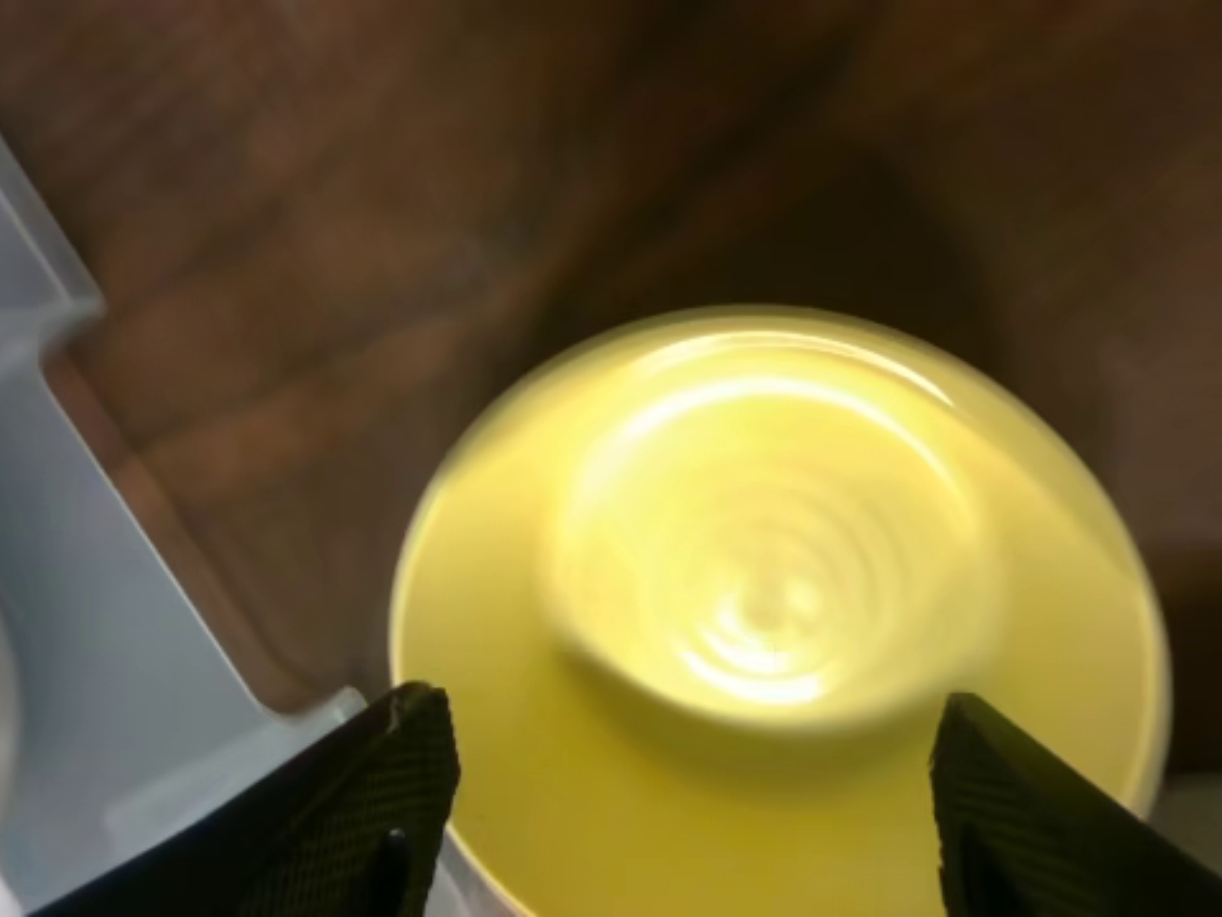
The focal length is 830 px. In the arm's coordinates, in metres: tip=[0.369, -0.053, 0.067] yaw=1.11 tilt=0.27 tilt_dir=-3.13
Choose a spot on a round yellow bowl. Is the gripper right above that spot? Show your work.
Round yellow bowl: at (759, 536)
Spot straight below the gripper: (732, 553)
Error right in the image: about 0.005 m
Error up in the image: about 0.004 m
Image right, in the arm's axes = (cos(yaw), sin(yaw)) = (cos(1.11), sin(1.11)) = (0.445, 0.896)
Image up, in the arm's axes = (-sin(yaw), cos(yaw)) = (-0.896, 0.445)
Move = error right * image right + error up * image up = 0.005 * (0.445, 0.896) + 0.004 * (-0.896, 0.445) = (-0.001, 0.006) m
New position = tip + move = (0.369, -0.053) + (-0.001, 0.006) = (0.368, -0.047) m
Distance to move = sqrt((-0.001)^2 + 0.006^2) = 0.006 m
Lined up (within 0.02 m)? 0.006 < 0.02, so yes
